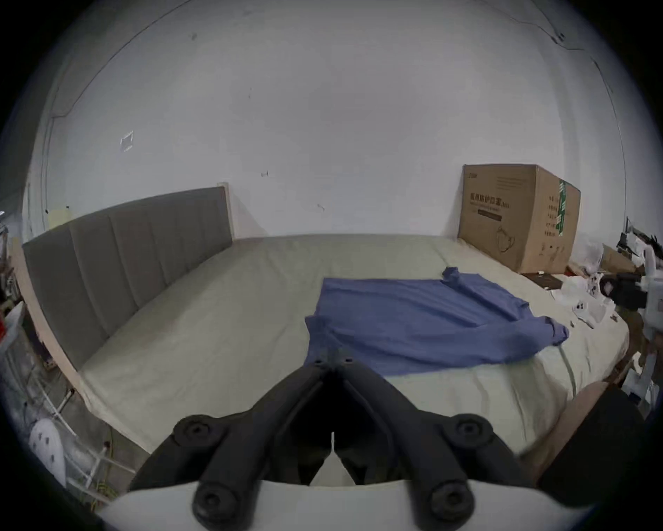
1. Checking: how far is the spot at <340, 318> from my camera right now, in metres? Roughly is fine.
It's 0.45 metres away.
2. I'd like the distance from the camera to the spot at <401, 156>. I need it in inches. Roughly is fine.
Maybe 40 inches.
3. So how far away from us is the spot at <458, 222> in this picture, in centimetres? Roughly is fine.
116 centimetres.
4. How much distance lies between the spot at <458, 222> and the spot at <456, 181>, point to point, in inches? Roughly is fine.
Straight line: 11 inches.
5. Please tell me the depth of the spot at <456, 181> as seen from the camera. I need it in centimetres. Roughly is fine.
Close to 106 centimetres.
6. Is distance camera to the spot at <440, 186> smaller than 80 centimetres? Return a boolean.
False
